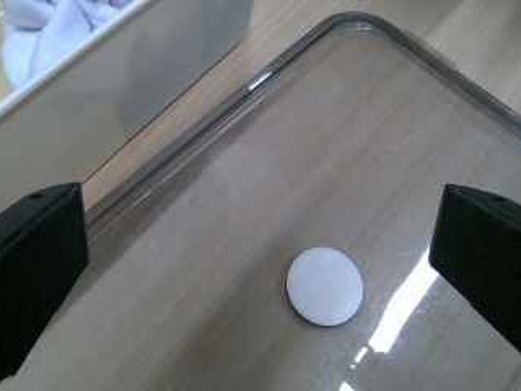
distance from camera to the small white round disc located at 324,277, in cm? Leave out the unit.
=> 16.4
